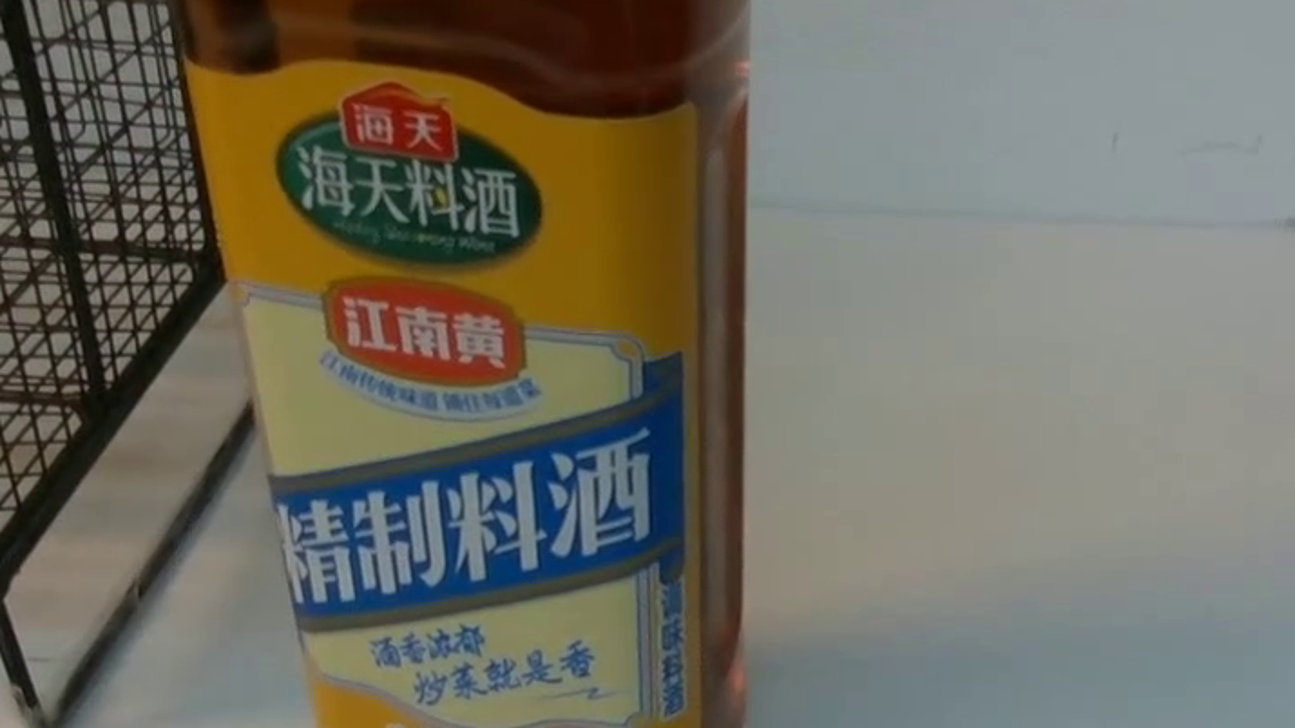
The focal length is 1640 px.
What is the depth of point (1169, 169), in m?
0.58
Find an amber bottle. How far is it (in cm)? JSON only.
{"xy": [462, 4], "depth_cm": 21.3}
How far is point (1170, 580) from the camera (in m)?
0.42
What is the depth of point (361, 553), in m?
0.28
